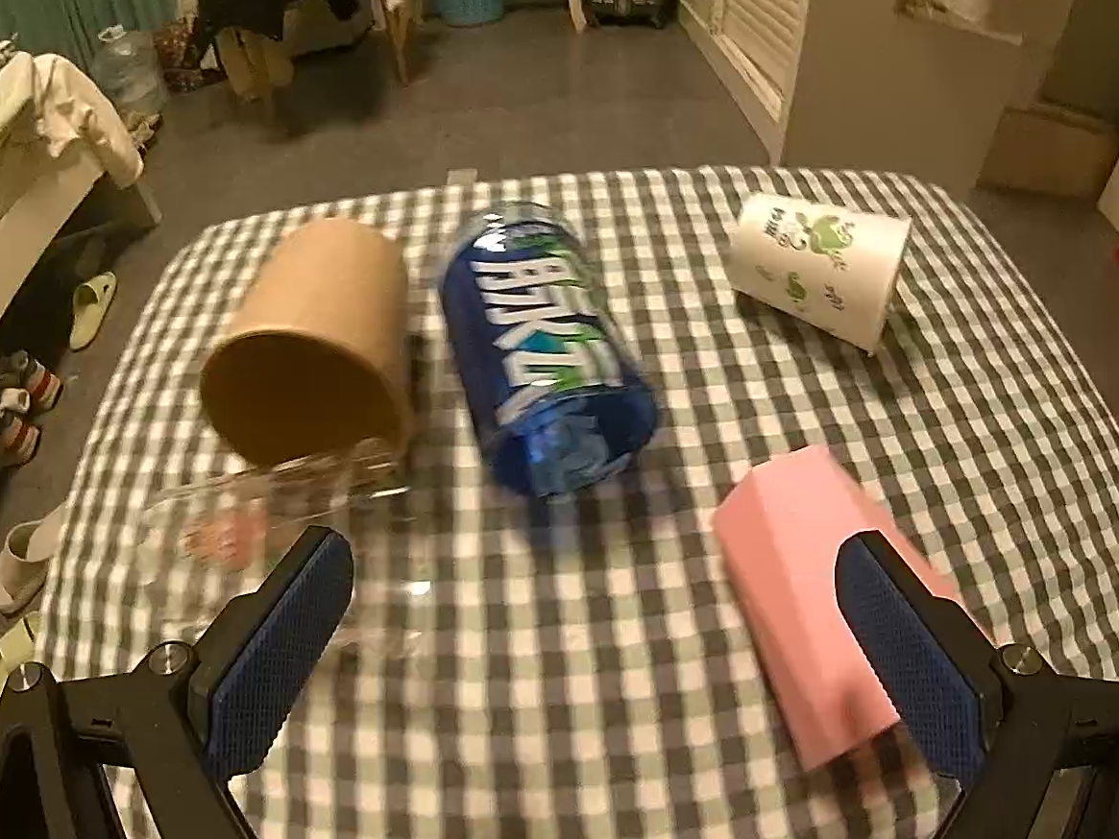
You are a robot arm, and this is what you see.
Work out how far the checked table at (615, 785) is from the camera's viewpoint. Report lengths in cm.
16.0 cm.

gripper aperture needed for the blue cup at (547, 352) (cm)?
5.9 cm.

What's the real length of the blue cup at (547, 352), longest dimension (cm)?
11.8 cm.

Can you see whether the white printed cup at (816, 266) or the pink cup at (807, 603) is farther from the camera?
The white printed cup.

